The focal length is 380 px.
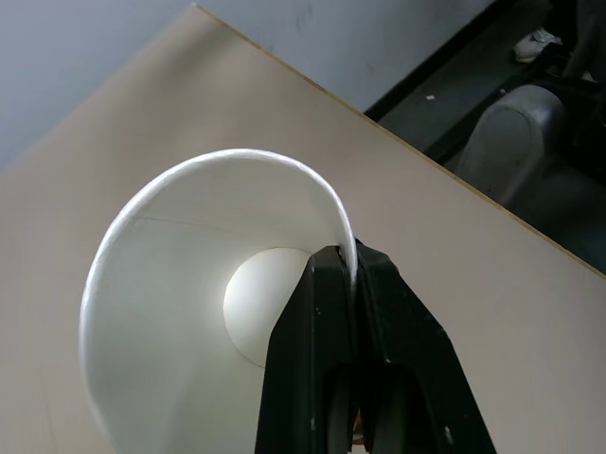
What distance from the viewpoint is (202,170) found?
8.1 centimetres

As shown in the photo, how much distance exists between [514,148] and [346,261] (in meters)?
0.397

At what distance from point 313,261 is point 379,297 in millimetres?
17

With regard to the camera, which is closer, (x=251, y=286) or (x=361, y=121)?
(x=251, y=286)

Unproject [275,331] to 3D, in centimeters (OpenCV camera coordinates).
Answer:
(-0.5, 1.8, 6.6)

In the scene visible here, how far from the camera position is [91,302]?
0.264 feet

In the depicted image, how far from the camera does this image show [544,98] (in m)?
0.375

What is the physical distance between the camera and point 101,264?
8.1 cm

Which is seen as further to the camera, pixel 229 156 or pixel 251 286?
pixel 251 286

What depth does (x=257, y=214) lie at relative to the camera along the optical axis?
0.117 meters

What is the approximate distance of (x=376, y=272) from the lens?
74 millimetres

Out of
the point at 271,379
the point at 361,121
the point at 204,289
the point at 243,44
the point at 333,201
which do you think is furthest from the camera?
the point at 243,44

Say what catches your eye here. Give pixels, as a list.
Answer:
- white wall (379, 38)

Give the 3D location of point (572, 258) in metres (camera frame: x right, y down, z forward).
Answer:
(0.169, 0.019, 0.231)

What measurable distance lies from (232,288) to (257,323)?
16 mm

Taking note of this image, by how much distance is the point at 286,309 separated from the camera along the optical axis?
0.228ft

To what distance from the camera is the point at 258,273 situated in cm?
14.5

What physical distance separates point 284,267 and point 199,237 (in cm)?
3.9
